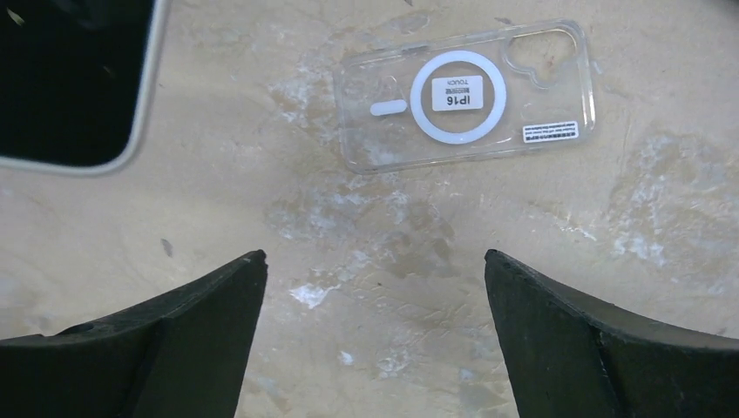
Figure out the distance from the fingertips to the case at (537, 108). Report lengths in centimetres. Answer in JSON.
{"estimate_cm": 15.6}

